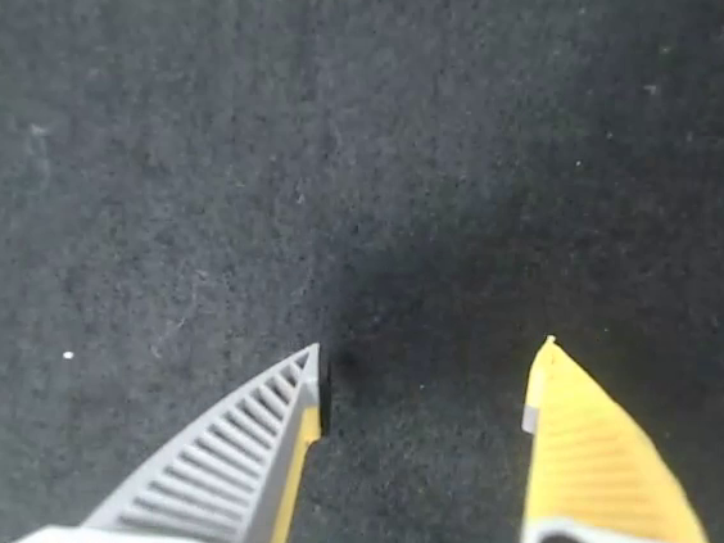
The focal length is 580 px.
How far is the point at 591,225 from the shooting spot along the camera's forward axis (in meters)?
0.118

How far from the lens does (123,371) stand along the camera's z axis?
128 mm

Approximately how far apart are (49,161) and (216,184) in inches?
1.34

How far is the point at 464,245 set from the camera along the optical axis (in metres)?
0.119

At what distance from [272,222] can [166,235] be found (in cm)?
2.2

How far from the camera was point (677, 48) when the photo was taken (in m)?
0.110

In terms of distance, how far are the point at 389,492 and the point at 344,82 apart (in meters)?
0.089

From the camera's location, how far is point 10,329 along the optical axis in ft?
0.417

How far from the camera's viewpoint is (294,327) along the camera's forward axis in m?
0.124

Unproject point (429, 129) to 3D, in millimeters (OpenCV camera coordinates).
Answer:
(13, -28, 114)

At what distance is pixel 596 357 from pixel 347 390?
5.4cm

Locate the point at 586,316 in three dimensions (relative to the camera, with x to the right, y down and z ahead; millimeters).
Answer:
(47, 9, 122)

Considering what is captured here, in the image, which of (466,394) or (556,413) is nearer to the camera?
(556,413)

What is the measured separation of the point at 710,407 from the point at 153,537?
115 millimetres

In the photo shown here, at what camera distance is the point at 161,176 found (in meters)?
0.118

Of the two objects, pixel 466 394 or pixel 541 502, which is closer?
pixel 541 502

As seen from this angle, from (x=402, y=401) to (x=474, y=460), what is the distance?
0.070 ft

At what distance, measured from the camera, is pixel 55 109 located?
116 millimetres

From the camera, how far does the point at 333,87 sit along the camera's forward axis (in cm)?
11.3

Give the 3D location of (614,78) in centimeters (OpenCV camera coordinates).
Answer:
(4.8, -3.7, 11.2)
